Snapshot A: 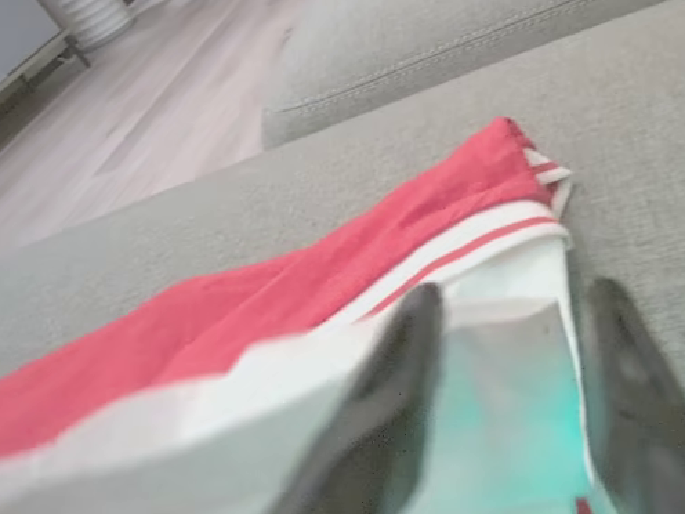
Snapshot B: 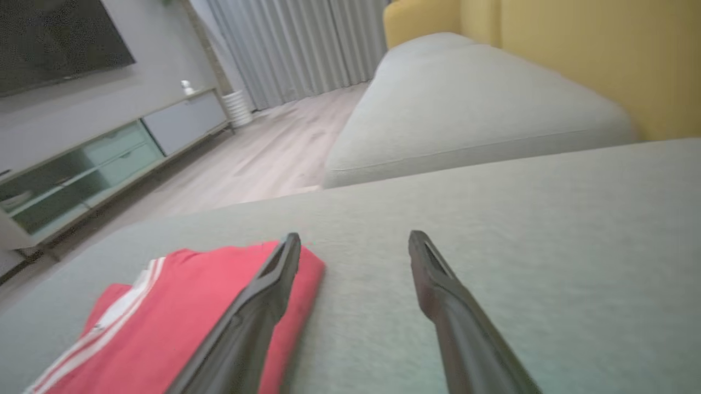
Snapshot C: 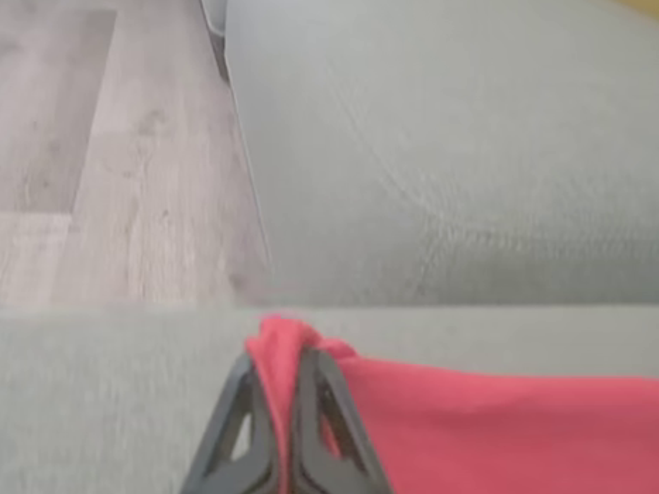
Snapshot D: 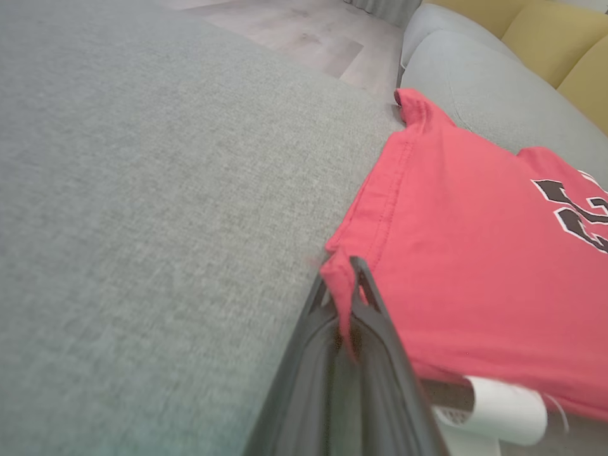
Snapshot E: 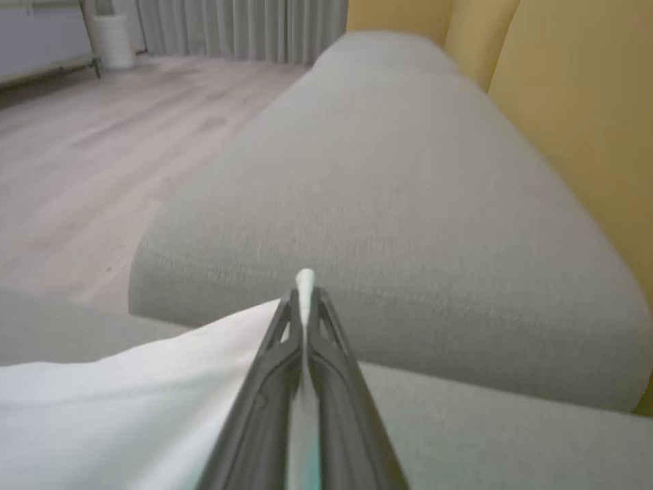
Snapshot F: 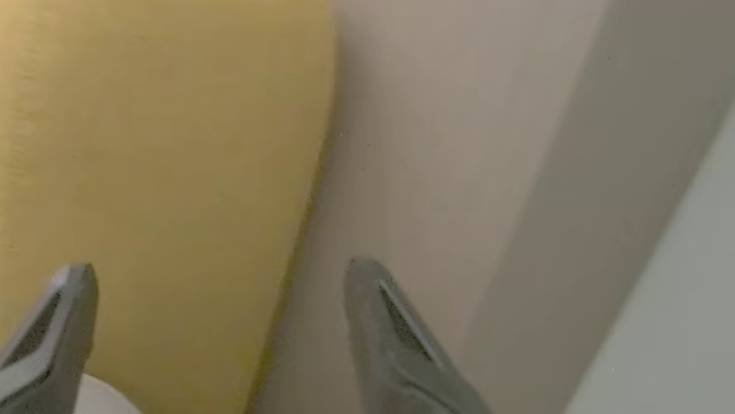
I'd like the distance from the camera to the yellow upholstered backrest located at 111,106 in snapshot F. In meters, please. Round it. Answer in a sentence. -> The scene depth at the yellow upholstered backrest located at 111,106 in snapshot F is 0.42 meters.
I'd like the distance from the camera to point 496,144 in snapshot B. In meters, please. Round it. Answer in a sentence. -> Point 496,144 in snapshot B has a depth from the camera of 0.44 meters.
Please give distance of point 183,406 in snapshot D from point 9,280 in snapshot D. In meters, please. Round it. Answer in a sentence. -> Measured in 3D, the distance from point 183,406 in snapshot D to point 9,280 in snapshot D is 0.06 meters.
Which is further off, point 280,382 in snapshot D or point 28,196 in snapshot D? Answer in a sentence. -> Comparing point 280,382 in snapshot D with point 28,196 in snapshot D, the object at greater depth is point 28,196 in snapshot D.
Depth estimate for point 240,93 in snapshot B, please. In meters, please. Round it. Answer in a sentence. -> The camera's distance to point 240,93 in snapshot B comes out to 3.06 meters.
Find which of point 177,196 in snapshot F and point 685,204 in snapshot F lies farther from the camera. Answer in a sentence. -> Comparing point 685,204 in snapshot F and point 177,196 in snapshot F, the more distant object is point 685,204 in snapshot F.
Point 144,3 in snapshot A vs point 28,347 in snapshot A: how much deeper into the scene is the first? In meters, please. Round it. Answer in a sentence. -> Relative to point 28,347 in snapshot A, point 144,3 in snapshot A is further back by 3.39 meters.
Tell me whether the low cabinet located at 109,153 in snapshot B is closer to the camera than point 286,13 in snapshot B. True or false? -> True
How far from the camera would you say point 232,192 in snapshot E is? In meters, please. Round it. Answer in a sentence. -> The depth of point 232,192 in snapshot E is 0.39 meters.
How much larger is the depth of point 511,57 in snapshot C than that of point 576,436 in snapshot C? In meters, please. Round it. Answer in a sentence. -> The difference in camera distance, point 511,57 in snapshot C minus point 576,436 in snapshot C, is 0.45 meters.
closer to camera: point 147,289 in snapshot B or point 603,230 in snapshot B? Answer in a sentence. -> Weighing point 147,289 in snapshot B against point 603,230 in snapshot B for camera distance, the nearer is point 603,230 in snapshot B.
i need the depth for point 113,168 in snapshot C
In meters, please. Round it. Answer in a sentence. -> The range from the camera to point 113,168 in snapshot C is 1.17 meters.
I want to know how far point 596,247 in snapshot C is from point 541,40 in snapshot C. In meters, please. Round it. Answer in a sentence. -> The estimated distance from point 541,40 in snapshot C to point 596,247 in snapshot C is 0.33 meters.
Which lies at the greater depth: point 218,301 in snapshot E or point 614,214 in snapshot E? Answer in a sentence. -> Between point 218,301 in snapshot E and point 614,214 in snapshot E, the greater distance from the camera belongs to point 614,214 in snapshot E.
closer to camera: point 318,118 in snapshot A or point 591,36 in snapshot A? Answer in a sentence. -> Between point 318,118 in snapshot A and point 591,36 in snapshot A, the one that comes first in depth is point 591,36 in snapshot A.
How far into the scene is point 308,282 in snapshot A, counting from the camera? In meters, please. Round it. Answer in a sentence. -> Along the camera's viewing axis, point 308,282 in snapshot A is 0.21 meters out.
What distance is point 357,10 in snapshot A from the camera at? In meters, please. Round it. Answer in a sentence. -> Along the camera's viewing axis, point 357,10 in snapshot A is 0.56 meters out.
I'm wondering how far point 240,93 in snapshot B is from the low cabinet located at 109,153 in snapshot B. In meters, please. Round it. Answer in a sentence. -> The actual distance between the low cabinet located at 109,153 in snapshot B and point 240,93 in snapshot B is close to 1.70 meters.
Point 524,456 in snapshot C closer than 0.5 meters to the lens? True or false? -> True
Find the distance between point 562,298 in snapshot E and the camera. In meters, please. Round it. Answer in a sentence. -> The picture puts point 562,298 in snapshot E at a depth of 0.31 meters.
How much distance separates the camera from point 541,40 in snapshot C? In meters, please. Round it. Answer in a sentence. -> Seen from the camera, point 541,40 in snapshot C lies at a depth of 0.72 meters.
